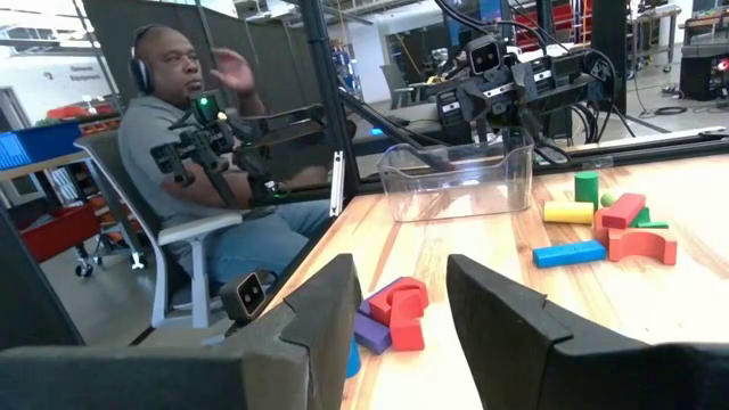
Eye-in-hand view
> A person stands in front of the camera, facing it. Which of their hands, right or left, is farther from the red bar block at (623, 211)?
right
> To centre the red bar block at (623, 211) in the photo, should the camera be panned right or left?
right
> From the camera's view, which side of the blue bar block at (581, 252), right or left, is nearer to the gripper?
left
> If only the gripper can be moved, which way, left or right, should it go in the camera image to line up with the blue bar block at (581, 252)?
right
